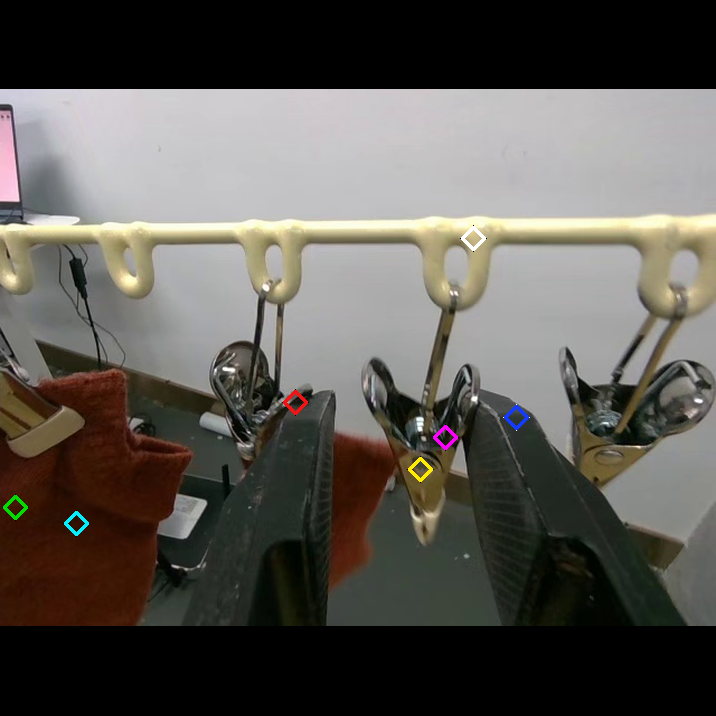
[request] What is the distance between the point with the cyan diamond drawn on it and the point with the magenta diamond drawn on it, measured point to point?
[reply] 13.6cm
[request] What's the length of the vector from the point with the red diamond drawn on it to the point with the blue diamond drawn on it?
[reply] 4.5cm
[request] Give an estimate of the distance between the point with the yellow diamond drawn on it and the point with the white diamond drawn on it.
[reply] 5.3cm
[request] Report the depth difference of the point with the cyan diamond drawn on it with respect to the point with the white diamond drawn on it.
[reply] 6.2cm
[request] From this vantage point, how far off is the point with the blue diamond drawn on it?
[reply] 8.1cm
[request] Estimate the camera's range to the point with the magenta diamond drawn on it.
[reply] 9.5cm
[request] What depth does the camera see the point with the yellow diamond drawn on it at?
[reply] 10.3cm
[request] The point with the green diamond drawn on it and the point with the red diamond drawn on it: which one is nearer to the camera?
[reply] the point with the red diamond drawn on it
